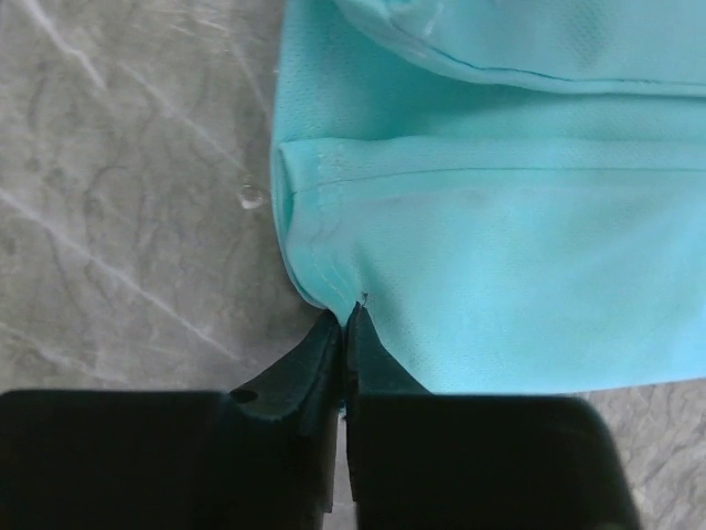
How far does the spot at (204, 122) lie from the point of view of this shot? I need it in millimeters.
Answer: 124 millimeters
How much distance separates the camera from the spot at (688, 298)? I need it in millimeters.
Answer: 167 millimeters
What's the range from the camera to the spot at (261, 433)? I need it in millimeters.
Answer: 44 millimeters
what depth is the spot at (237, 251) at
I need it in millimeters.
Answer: 138 millimeters
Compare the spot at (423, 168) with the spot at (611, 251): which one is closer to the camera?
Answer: the spot at (423, 168)
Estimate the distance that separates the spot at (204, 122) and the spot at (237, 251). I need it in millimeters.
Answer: 40 millimeters
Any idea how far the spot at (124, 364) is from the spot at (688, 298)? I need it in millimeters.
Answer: 209 millimeters
